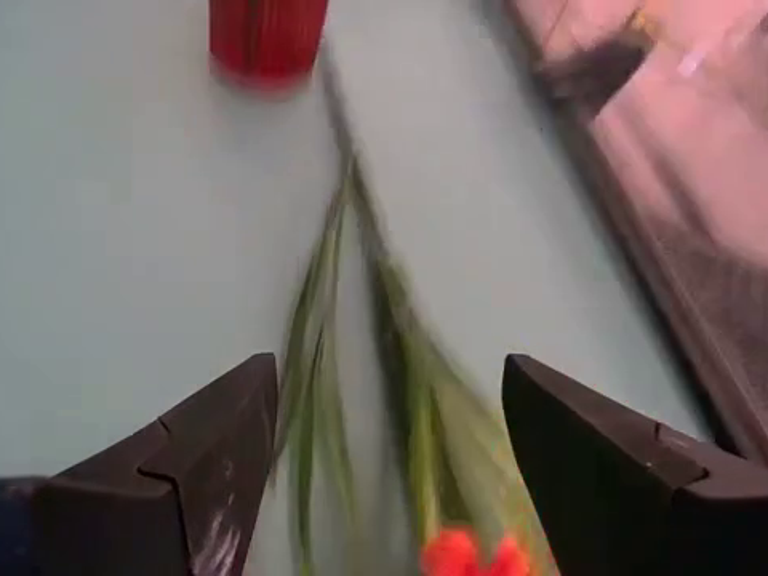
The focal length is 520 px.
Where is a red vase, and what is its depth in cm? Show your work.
Position in the image: (264, 31)
Endpoints: (210, 44), (319, 44)
Size in pixels = 319 − 210 = 109 px
True size ≈ 5.1 cm
Distance from the camera = focal length × true size / size in pixels = 520 × 5.1 / 109 = 24.3 cm
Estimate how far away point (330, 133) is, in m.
0.251
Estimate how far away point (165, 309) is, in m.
0.193
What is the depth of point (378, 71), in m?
0.276
